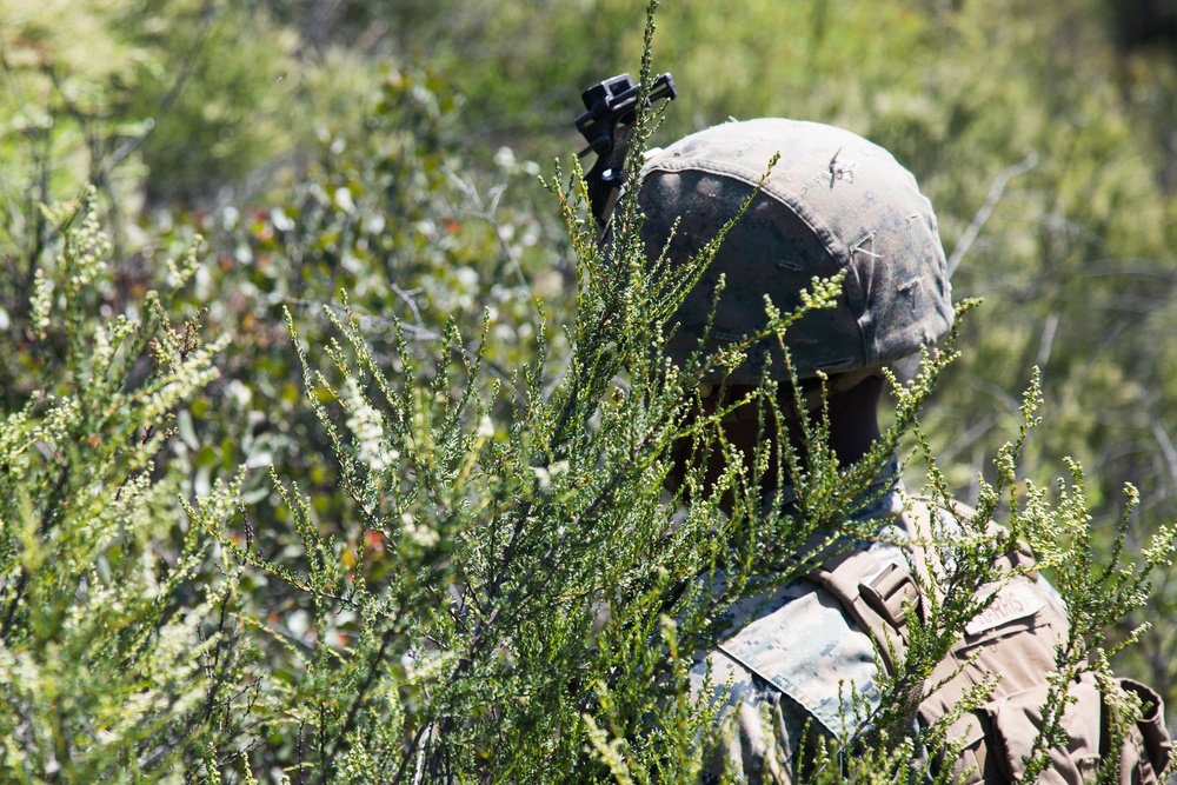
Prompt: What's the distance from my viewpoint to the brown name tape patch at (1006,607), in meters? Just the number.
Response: 1.004

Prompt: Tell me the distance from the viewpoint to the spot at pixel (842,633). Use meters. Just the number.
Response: 0.957

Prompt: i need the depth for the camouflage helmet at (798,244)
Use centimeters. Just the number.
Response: 100.4

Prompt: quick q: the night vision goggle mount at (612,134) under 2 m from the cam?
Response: yes

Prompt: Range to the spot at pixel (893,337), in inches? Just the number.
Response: 40.5

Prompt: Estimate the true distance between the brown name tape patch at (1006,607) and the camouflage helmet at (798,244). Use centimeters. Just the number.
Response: 32.5

